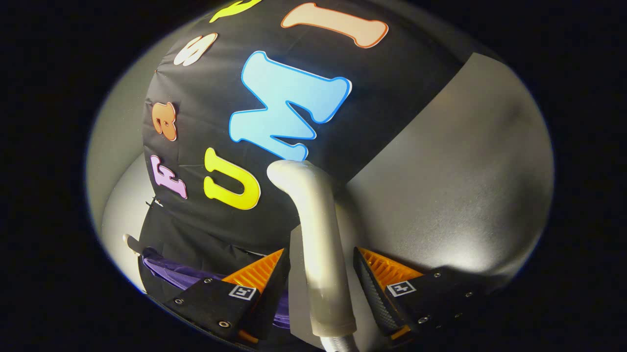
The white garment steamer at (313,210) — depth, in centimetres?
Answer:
14.9 cm
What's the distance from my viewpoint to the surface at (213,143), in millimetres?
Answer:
488 mm
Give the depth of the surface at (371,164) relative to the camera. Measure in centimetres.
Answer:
21.1 cm
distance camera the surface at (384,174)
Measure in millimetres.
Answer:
182 mm
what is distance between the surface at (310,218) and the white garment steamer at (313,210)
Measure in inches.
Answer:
0.4 in
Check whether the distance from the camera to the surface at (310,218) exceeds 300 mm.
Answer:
no
